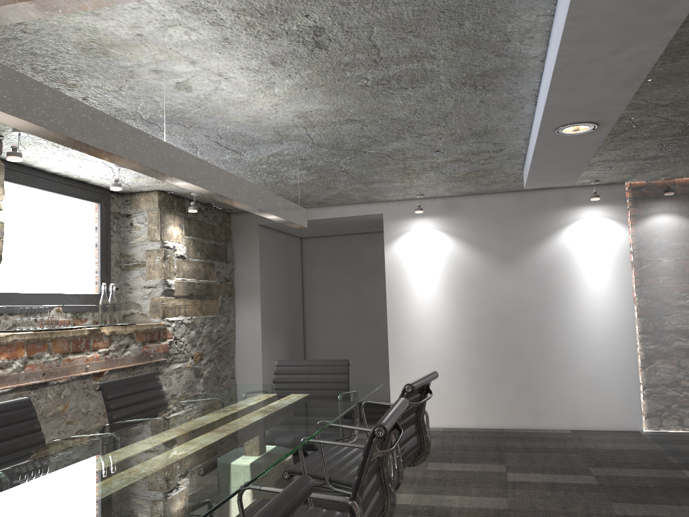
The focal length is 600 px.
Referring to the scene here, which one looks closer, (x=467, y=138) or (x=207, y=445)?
(x=207, y=445)

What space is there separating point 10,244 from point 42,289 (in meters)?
0.39

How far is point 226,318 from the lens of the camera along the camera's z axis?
5895 millimetres

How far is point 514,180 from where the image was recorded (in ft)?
16.4

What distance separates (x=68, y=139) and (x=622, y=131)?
3.19 meters

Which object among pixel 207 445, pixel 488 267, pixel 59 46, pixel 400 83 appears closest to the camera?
pixel 207 445

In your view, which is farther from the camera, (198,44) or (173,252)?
(173,252)

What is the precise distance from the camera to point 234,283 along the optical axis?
6122 mm

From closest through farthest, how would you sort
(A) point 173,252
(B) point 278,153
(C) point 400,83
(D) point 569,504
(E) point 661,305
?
(C) point 400,83, (D) point 569,504, (B) point 278,153, (E) point 661,305, (A) point 173,252

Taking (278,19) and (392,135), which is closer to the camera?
(278,19)

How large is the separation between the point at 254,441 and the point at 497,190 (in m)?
3.98

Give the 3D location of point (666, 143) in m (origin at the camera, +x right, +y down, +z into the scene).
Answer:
(2.12, -0.76, 3.93)

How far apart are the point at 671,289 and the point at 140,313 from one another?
3.95 m

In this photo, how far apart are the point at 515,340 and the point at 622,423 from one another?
44.0 inches

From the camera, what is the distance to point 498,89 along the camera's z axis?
2.83 m

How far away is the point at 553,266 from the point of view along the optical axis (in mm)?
5364

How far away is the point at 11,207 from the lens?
384cm

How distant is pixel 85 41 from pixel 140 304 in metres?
2.98

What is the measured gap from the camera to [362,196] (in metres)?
5.47

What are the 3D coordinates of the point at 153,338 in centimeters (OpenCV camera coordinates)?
(-148, 62, 462)

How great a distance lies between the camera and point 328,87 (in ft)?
8.91

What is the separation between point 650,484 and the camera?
366 cm

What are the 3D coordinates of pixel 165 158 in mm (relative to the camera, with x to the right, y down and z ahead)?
(-612, -342, 2045)
